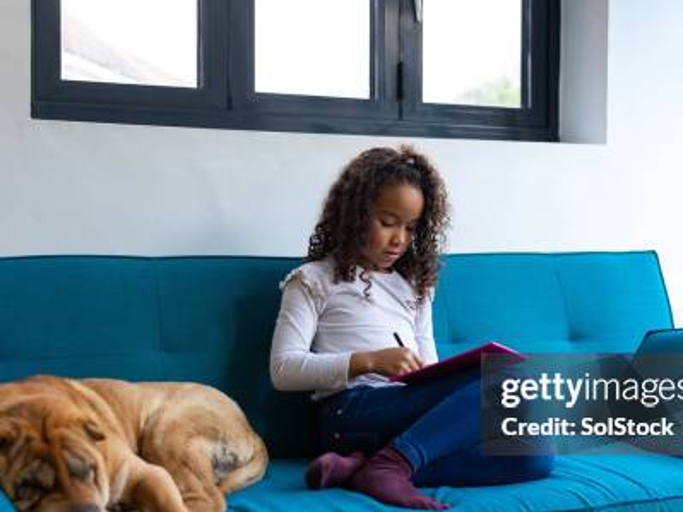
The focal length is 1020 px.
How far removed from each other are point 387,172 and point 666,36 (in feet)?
4.41

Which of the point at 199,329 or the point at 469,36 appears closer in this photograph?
the point at 199,329

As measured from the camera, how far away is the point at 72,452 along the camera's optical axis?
1.54 metres

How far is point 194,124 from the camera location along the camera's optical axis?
272 centimetres

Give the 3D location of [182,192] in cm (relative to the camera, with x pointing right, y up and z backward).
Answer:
(-39, 15, -253)

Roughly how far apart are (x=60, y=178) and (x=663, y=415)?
149 cm

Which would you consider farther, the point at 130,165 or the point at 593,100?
the point at 593,100

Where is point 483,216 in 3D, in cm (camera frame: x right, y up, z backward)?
(40, 11, -290)

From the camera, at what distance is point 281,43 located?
9.38ft

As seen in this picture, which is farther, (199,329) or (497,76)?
(497,76)

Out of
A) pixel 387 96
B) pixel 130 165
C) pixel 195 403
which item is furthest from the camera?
pixel 387 96

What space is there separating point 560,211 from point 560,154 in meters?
0.17

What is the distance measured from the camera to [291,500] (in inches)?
70.3

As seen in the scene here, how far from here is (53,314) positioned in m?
2.11

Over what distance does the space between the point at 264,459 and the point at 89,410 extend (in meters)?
0.42

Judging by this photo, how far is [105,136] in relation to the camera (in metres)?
2.46

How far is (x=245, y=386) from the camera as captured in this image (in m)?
2.22

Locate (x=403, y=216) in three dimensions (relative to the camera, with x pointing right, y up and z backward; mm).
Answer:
(139, 89, -2301)

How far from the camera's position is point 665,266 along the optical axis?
3175mm

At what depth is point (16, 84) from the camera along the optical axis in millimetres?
2391

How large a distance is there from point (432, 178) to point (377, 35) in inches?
29.5

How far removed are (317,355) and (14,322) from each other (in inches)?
24.1

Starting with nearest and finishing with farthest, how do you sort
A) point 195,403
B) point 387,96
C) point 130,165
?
point 195,403
point 130,165
point 387,96
